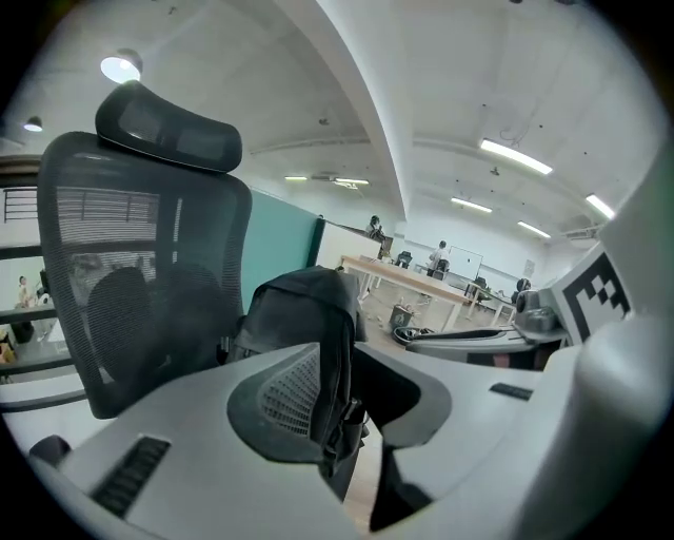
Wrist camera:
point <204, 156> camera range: 0.9 feet
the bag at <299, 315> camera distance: 0.7 feet
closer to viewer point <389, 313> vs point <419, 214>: Point <389, 313>
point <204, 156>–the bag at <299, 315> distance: 1.4 feet
